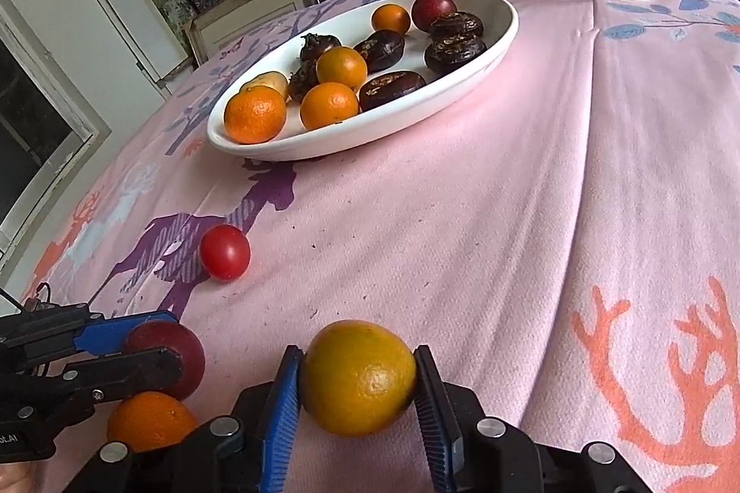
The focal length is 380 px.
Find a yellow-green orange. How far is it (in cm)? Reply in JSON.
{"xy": [360, 383], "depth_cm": 9.7}
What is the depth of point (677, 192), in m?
0.113
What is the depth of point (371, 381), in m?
0.098
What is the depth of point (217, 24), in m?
1.202
